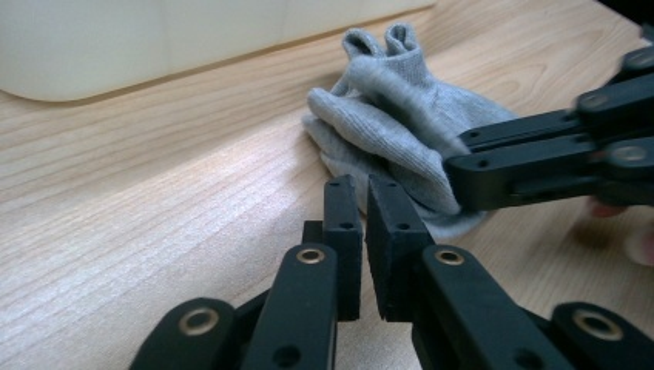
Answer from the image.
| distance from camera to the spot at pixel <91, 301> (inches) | 3.6 |
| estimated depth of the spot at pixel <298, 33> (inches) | 6.8 |
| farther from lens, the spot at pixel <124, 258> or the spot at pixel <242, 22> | spot at pixel <242, 22> |
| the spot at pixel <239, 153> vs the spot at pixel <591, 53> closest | spot at pixel <239, 153> |
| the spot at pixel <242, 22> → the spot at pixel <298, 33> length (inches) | 1.5 |
